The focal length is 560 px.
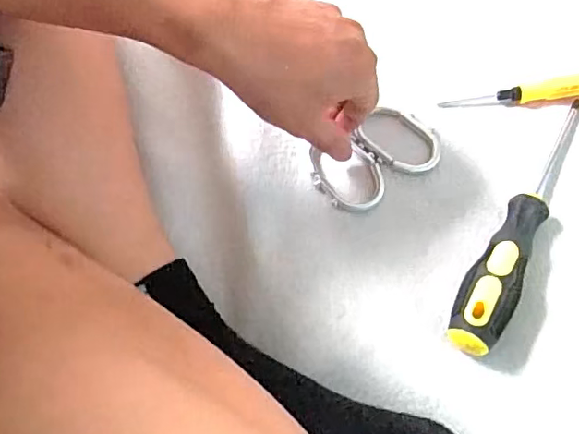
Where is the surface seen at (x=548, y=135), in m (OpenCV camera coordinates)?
(0.183, -0.058, 0.387)

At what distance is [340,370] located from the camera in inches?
12.54

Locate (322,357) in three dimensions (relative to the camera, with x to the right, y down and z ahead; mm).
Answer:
(19, 81, 323)

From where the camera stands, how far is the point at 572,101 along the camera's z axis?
1.293 feet

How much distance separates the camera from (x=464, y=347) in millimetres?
313

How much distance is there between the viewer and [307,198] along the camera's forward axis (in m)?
0.368

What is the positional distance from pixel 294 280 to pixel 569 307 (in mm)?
171

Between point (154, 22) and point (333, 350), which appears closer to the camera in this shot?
point (154, 22)

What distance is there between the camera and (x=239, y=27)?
26.4 centimetres

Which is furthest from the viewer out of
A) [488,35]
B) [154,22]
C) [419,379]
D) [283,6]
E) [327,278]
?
[488,35]

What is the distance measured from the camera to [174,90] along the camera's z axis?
0.374 meters

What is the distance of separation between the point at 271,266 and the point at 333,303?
0.147 feet

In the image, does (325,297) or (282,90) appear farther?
(325,297)

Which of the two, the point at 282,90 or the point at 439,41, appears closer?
the point at 282,90

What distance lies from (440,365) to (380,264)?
70mm

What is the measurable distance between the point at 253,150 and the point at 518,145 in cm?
18.5

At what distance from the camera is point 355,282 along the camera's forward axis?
34.5cm

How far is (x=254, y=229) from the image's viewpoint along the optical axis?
358 mm

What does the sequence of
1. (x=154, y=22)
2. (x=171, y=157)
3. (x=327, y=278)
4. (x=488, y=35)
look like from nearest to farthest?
(x=154, y=22), (x=327, y=278), (x=171, y=157), (x=488, y=35)

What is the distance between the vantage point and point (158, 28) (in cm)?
25.6

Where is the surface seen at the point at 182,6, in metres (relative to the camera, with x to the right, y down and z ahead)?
(-0.048, -0.094, 0.249)

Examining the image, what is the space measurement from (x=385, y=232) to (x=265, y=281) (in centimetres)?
8.5

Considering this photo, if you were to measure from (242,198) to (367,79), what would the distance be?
112 mm
